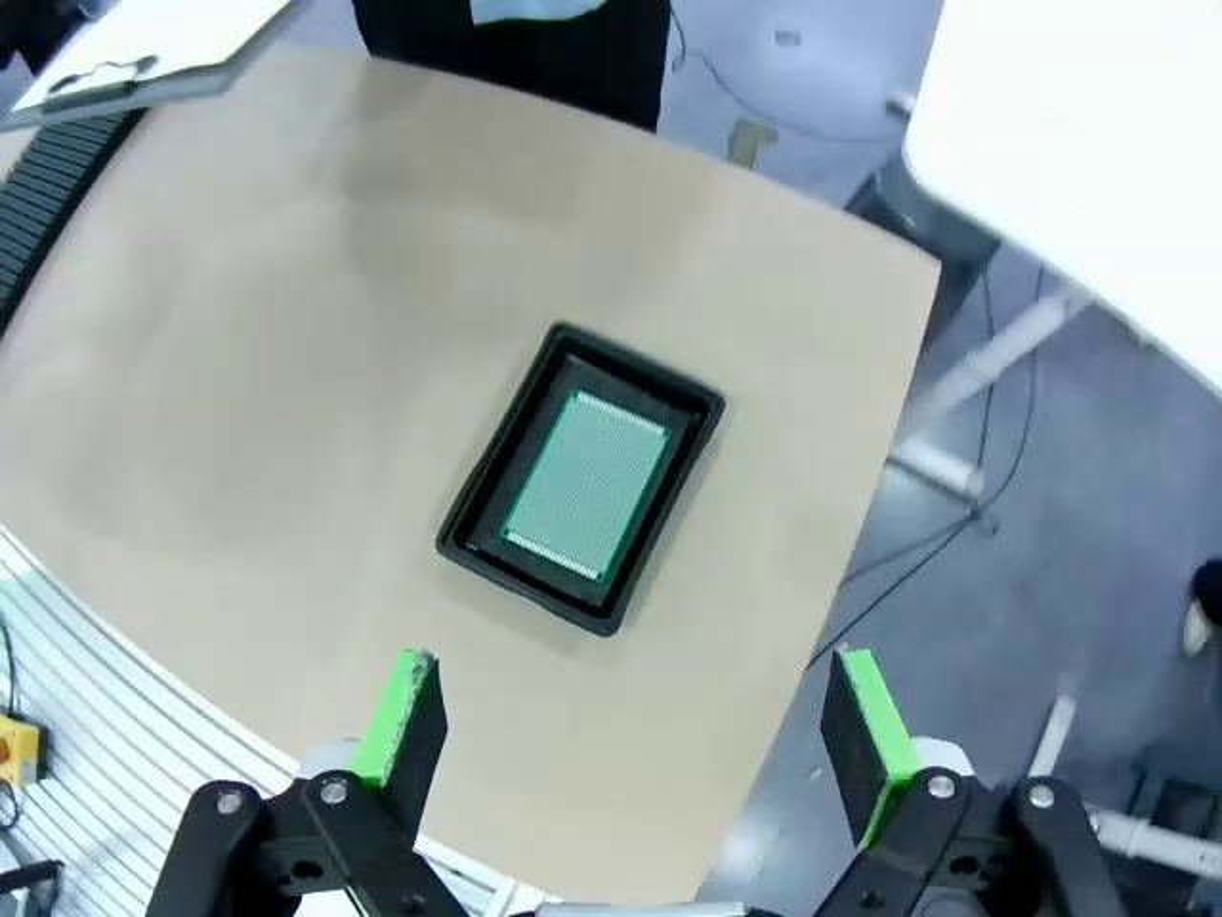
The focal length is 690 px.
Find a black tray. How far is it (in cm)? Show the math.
Location: (663, 415)
Opposite edges: (521, 594), (640, 357)
Size in pixels = sqrt((640 - 521)**2 + (594 - 357)**2) = 265 px
Actual size ~ 18.8 cm
Depth = focal length * actual size / size in pixels = 690 * 18.8 / 265 = 49.0 cm
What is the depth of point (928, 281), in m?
0.54
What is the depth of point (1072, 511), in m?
1.40
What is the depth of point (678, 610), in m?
0.48
